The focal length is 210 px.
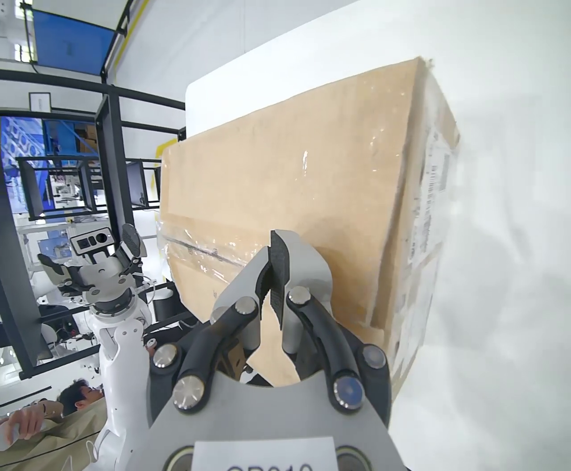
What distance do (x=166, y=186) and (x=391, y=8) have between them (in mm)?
348

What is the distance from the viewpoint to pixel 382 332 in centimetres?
11.6

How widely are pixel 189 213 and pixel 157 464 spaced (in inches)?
9.24

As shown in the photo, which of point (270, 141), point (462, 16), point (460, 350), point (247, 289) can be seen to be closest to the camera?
point (247, 289)

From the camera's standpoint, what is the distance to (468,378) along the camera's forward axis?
224 millimetres

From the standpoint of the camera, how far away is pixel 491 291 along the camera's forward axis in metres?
0.200

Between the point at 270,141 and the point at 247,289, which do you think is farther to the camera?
the point at 270,141

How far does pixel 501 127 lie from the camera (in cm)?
17.5

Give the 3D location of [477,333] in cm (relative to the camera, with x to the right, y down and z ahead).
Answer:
(20.8, 10.5, 21.4)

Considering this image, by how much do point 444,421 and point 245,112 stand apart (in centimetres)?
56.4

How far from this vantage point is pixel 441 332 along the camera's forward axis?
23.9 cm

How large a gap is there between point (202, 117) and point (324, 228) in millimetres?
542

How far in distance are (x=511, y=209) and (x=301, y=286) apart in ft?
0.748

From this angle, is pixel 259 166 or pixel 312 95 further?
pixel 259 166

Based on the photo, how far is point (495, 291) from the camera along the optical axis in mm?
198

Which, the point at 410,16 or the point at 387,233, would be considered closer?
the point at 387,233

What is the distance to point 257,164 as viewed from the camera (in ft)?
0.479

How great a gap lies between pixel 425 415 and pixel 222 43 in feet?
5.976

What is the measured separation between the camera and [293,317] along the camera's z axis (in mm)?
78

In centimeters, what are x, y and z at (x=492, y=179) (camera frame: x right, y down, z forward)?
(19.8, -5.0, 18.7)

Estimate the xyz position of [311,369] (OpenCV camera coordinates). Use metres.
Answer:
(0.011, 0.047, 0.074)

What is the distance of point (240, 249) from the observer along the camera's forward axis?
17.2cm

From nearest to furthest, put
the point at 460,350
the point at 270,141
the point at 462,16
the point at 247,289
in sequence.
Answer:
1. the point at 247,289
2. the point at 270,141
3. the point at 462,16
4. the point at 460,350
